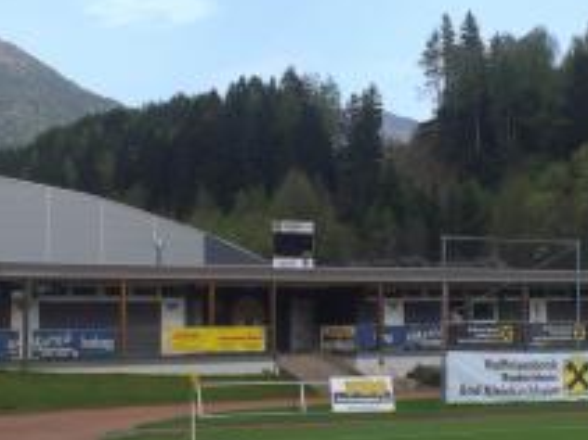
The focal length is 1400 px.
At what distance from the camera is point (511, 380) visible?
134ft

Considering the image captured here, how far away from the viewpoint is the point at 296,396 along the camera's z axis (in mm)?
47970

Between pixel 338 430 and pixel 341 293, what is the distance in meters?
27.5

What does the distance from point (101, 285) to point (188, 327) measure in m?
3.87

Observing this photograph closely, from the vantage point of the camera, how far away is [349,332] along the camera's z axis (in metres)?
57.4

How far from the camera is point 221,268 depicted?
5544cm

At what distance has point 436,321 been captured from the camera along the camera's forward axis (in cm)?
6010

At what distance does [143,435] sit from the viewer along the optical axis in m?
33.3

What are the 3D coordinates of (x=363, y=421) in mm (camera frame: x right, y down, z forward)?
(1828, 5306, 36516)

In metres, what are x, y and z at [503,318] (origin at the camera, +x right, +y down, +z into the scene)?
(9.23, 4.36, 61.29)

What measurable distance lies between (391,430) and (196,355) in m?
20.6

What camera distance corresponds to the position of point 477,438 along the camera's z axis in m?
30.4

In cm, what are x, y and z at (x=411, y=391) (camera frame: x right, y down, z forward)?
(420, 615, 4983)

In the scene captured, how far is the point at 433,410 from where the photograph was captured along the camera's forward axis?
39.9 m

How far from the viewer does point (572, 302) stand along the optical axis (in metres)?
62.8

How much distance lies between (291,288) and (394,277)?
4862 millimetres
